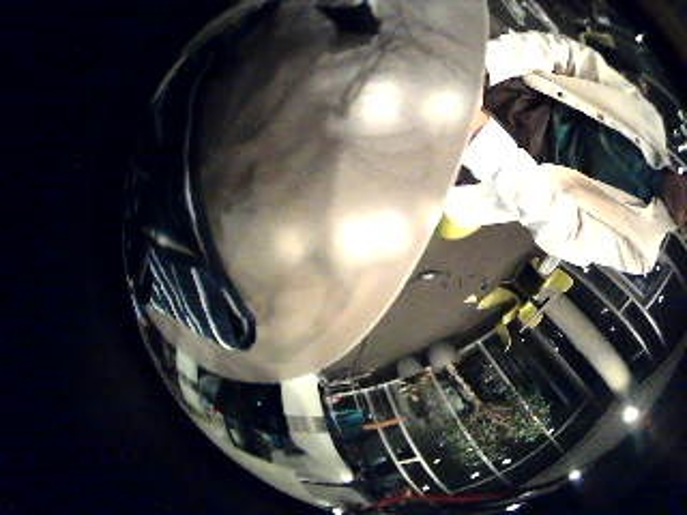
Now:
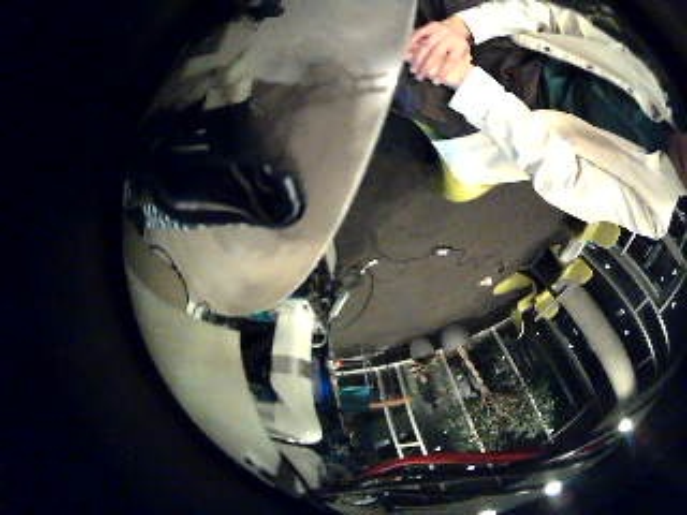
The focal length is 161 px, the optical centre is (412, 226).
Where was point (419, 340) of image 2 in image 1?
[406, 359]
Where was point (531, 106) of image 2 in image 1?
[535, 157]
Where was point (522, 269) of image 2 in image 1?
[504, 283]
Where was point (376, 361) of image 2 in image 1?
[364, 383]
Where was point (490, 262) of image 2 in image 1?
[473, 281]
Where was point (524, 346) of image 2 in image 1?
[512, 355]
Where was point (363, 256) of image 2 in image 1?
hidden
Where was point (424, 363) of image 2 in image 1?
[413, 382]
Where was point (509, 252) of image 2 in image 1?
[491, 269]
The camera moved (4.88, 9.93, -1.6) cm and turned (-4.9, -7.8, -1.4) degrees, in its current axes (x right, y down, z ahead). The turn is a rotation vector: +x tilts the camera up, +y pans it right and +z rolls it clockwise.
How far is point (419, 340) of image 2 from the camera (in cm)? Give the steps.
Match in image 1: (406, 359)
Lens distortion: too large to triangulate
Depth by eye: about 243.7 cm
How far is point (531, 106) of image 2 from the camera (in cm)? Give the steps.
Match in image 1: (535, 157)
Lens distortion: too large to triangulate
Depth by eye: about 25.6 cm
